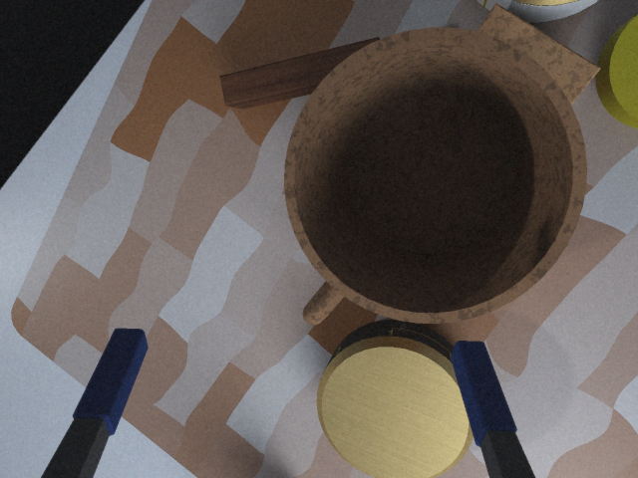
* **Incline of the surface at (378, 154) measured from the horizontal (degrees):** 0
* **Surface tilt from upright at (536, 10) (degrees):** 0
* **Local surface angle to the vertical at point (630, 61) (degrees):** 90
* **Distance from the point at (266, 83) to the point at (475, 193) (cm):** 12.3
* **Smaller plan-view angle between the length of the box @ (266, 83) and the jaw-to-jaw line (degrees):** 13
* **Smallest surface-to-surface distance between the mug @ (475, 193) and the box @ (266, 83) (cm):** 0.8
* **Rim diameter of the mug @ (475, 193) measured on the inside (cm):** 9.1
